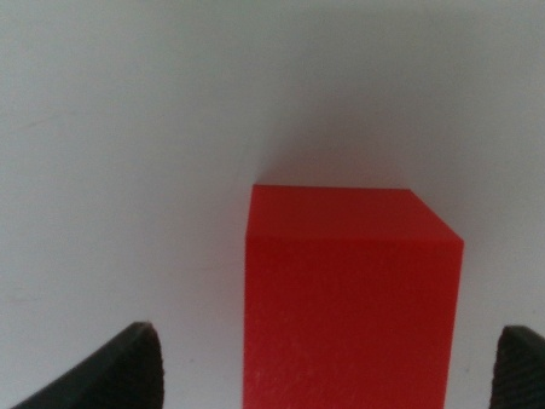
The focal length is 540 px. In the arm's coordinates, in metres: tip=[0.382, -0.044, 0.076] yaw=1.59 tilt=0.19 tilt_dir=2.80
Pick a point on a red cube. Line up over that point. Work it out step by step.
Red cube: pixel (349, 307)
Spot straight below the gripper: (324, 364)
Gap right in the picture ≈ 0.005 m
Gap up in the picture ≈ 0.014 m
Picture right, in the arm's axes = (cos(yaw), sin(yaw)) = (cos(1.59), sin(1.59)) = (-0.019, 1.000)
Picture up, in the arm's axes = (-sin(yaw), cos(yaw)) = (-1.000, -0.019)
Move = gap right * picture right + gap up * picture up = 0.005 * (-0.019, 1.000) + 0.014 * (-1.000, -0.019) = (-0.014, 0.005) m
Target = tip + move = (0.382, -0.044) + (-0.014, 0.005) = (0.368, -0.039) m
Length of the move = sqrt((-0.014)^2 + 0.005^2) = 0.015 m
Lined up before the move (within 0.02 m)? 0.015 < 0.02, so yes
